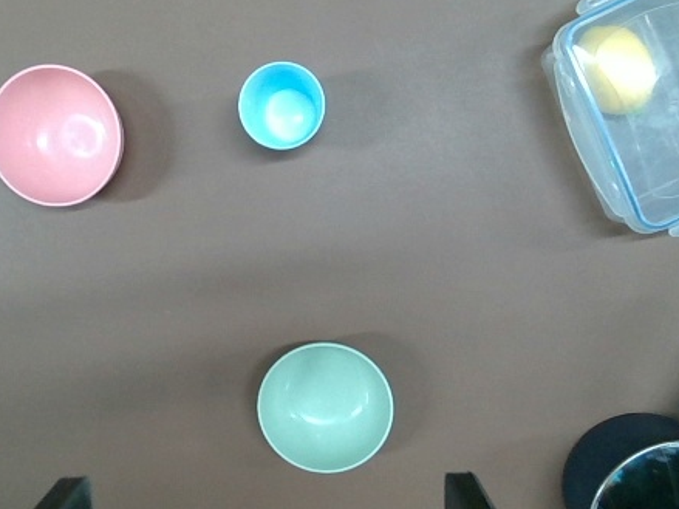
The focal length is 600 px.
- Estimate the distance between the camera and the point at [243, 172].
- around 0.607 m
- distance from camera to the point at [611, 133]?
- around 0.551 m
- depth of the point at [183, 30]
- around 0.590 m
- Calculate the distance from the point at [183, 30] to the point at [81, 269].
- around 0.270 m
- Distance from the point at [243, 172] to the point at [356, 116]?
- around 0.126 m
- How far off is the point at [81, 269] from whoever took this picture?
- around 0.624 m
- Length of the straight line joining the point at [40, 158] and the point at [288, 153]?
- around 0.252 m
- Could you estimate how far the point at [288, 153] is from the camera?
- around 0.604 m
